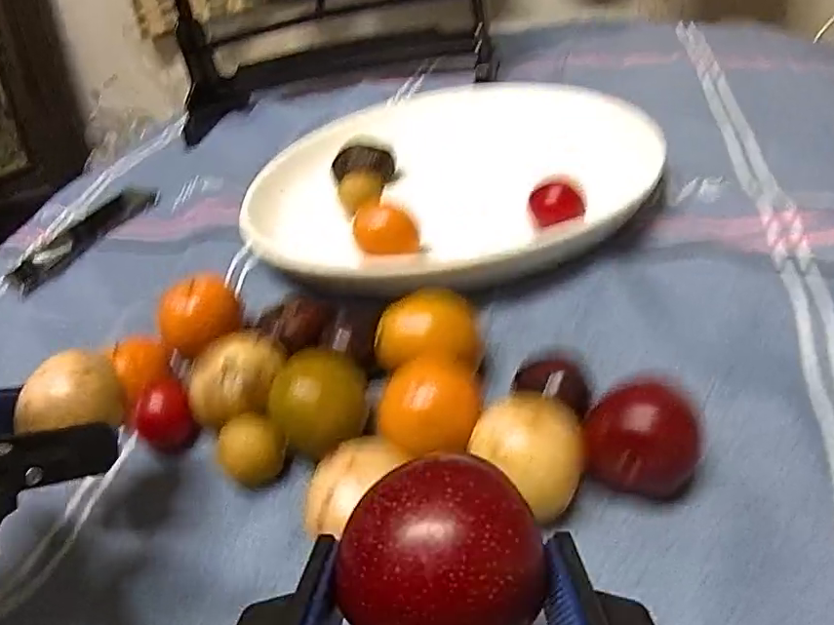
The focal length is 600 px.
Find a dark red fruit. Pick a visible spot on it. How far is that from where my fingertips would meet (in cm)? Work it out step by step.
Where the fingertips would meet: at (452, 564), depth ≈ 12.9 cm
Dark red fruit: at (441, 555), depth ≈ 9.4 cm
Forward = object depth - fingertip depth = 9.4 - 12.9 = -3.5 cm
Right of the fingertips ≈ -0.2 cm
Down from the fingertips ≈ -1.2 cm
Distance = √(forward² + right² + down²) = √((-3.5)² + (-0.2)² + (-1.2)²) = 3.7 cm
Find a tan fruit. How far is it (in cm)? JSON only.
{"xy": [67, 389], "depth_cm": 17.7}
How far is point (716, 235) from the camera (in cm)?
27.6
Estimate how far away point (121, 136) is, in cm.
141.3
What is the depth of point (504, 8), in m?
1.039
